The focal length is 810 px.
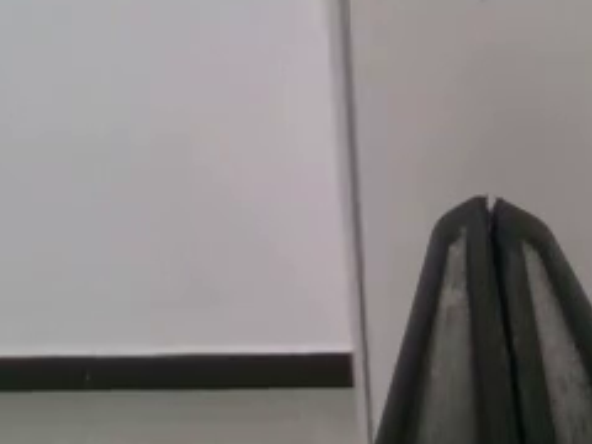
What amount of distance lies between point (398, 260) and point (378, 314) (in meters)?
0.070

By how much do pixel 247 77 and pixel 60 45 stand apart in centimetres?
20.4

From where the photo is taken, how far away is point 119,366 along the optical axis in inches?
50.57

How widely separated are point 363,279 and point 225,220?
1.384ft

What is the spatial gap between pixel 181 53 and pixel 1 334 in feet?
1.896

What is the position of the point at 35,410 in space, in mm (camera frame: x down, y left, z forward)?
(294, 396, 1311)

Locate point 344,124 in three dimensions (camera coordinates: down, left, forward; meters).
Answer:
(-0.070, -0.036, 0.587)

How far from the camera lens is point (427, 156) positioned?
2.025 feet

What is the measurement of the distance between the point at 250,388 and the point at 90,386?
248mm

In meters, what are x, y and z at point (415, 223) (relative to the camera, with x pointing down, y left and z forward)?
(0.001, -0.099, 0.659)

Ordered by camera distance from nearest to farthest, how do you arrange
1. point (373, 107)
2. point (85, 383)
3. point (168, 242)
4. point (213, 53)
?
point (373, 107) < point (213, 53) < point (168, 242) < point (85, 383)

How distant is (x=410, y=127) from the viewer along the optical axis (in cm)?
60.1

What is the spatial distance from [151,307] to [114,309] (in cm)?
5.5

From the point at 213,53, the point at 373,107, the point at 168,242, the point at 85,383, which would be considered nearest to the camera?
the point at 373,107

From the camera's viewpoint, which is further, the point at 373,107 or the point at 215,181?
the point at 215,181

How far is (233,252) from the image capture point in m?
1.126

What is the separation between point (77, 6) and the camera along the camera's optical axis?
91.3 cm

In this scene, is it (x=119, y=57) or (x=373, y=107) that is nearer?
(x=373, y=107)

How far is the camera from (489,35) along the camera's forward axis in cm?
55.0

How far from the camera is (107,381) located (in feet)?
4.291

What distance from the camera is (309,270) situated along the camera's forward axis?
1.137m

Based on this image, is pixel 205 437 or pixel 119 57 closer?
pixel 119 57

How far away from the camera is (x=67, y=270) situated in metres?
1.174
